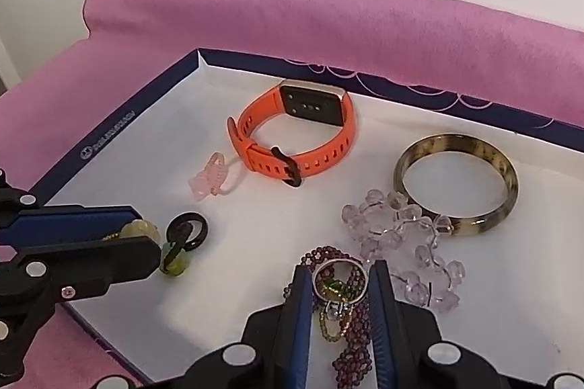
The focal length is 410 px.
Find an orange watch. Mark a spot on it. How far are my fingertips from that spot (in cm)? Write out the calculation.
Where the fingertips would meet: pixel (341, 289), depth ≈ 12.9 cm
Orange watch: pixel (307, 101), depth ≈ 23.5 cm
Forward = object depth - fingertip depth = 23.5 - 12.9 = 10.6 cm
Right of the fingertips ≈ -1.9 cm
Down from the fingertips ≈ -8.0 cm
Straight-line distance = √(forward² + right² + down²) = √(10.6² + (-1.9)² + (-8.0)²) = 13.4 cm
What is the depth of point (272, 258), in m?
0.182
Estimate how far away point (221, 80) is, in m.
0.283
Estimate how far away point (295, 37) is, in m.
0.328
